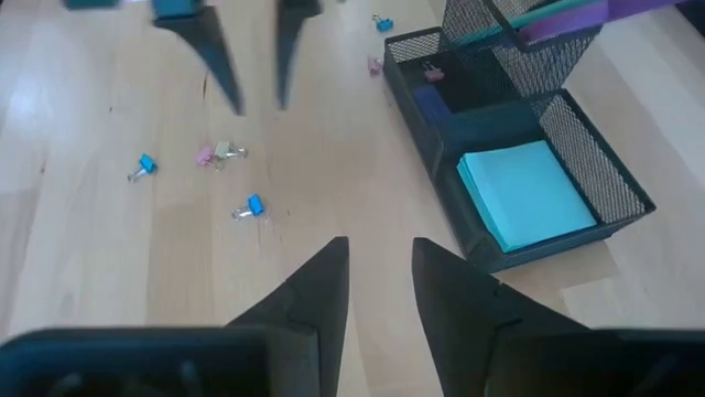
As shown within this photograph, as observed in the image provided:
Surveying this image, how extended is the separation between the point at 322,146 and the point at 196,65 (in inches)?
6.28

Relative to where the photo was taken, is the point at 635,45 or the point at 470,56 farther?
the point at 635,45

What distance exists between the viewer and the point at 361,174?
0.931 feet

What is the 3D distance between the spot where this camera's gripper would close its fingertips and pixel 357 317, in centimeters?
13.9

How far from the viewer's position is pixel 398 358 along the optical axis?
0.223m

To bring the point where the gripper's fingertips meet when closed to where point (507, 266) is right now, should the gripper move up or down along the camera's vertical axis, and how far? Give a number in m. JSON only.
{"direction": "down", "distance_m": 0.027}

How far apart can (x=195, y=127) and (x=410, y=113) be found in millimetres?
185

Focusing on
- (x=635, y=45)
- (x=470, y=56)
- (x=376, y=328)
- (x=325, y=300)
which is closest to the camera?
(x=325, y=300)

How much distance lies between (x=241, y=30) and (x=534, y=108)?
289mm

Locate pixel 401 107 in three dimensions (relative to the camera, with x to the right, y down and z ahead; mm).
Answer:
(42, -77, 306)

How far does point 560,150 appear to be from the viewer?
0.893 ft

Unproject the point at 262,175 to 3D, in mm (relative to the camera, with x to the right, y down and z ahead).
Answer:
(-72, -18, 286)

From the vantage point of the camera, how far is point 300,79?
33.2cm

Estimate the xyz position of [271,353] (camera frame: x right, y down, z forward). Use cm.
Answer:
(-0.8, 1.5, 3.5)

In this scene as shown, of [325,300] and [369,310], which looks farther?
[369,310]

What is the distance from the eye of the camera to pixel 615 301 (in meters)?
0.233

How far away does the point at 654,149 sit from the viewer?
0.935 ft

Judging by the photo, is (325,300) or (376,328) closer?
(325,300)

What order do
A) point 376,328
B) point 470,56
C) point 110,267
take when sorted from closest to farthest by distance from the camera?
point 376,328, point 110,267, point 470,56

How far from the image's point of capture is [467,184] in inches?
10.50

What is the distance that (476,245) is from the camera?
237 mm

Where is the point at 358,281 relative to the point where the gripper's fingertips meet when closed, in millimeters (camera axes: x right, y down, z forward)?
(-6, 39, 136)

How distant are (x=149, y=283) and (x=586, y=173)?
32.0 centimetres

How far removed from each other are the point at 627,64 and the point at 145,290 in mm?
448

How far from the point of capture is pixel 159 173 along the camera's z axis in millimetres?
291

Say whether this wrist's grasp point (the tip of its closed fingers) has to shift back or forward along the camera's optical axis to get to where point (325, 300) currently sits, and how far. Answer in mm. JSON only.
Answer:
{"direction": "back", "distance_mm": 44}

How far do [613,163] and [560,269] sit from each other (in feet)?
0.255
